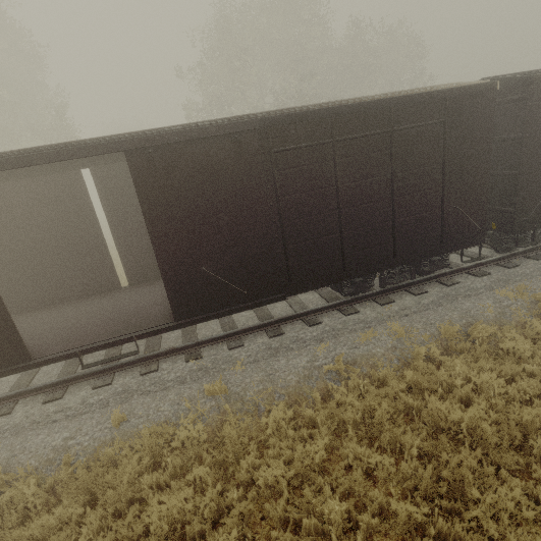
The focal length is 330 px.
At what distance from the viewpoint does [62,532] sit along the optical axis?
442 centimetres

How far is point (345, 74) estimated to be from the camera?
27993mm

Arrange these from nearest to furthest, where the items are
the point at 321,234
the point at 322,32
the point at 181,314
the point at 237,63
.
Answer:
the point at 181,314, the point at 321,234, the point at 237,63, the point at 322,32

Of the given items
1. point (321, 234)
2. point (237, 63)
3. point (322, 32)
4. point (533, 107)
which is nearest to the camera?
point (321, 234)

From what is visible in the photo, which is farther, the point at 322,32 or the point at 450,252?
the point at 322,32

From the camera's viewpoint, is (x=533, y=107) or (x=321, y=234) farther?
(x=533, y=107)

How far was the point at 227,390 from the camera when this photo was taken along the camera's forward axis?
6.32m

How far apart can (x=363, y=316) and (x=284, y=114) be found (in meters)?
5.04

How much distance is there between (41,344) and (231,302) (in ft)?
13.5

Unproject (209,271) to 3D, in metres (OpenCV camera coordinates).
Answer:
(-1.26, 0.03, 6.66)

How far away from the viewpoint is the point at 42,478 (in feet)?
17.9

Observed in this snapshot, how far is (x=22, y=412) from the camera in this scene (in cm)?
671

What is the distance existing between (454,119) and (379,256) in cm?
332

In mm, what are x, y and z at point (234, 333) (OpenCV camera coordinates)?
(-910, 1609, 8174)

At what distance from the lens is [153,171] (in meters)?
5.88

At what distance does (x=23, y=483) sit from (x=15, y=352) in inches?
90.2

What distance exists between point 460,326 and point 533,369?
159 centimetres

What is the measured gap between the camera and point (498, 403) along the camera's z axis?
530 centimetres

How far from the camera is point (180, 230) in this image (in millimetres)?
6285

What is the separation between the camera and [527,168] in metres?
8.28

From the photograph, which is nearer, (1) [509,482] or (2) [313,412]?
(1) [509,482]

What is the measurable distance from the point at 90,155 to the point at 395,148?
5.96 metres
